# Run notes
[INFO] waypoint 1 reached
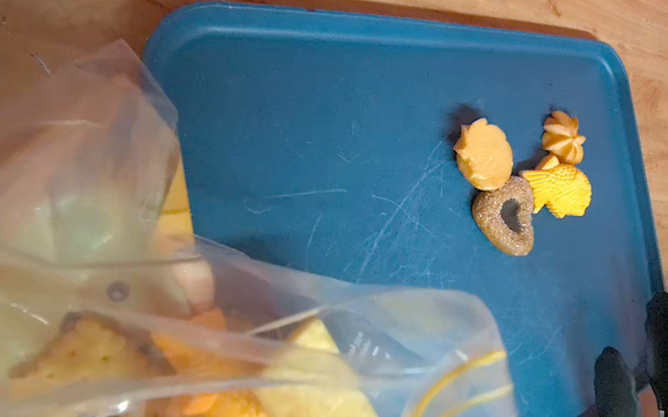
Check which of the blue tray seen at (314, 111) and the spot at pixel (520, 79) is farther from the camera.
The spot at pixel (520, 79)
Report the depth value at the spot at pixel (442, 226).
10.4 inches
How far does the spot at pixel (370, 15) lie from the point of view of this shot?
9.8 inches
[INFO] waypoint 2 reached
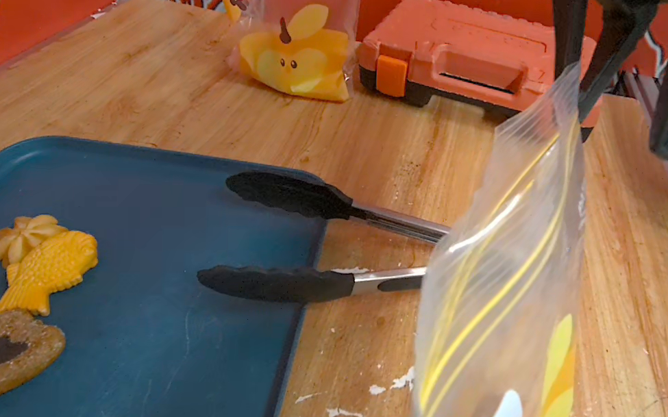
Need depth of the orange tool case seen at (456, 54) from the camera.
19.5 inches
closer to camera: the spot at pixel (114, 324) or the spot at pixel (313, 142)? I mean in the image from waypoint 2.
The spot at pixel (114, 324)
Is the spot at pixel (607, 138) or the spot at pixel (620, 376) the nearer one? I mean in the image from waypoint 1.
The spot at pixel (620, 376)
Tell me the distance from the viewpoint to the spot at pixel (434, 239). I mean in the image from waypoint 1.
10.3 inches
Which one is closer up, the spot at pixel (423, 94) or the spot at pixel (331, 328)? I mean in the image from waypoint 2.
The spot at pixel (331, 328)
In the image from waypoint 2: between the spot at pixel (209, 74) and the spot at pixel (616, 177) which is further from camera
The spot at pixel (209, 74)
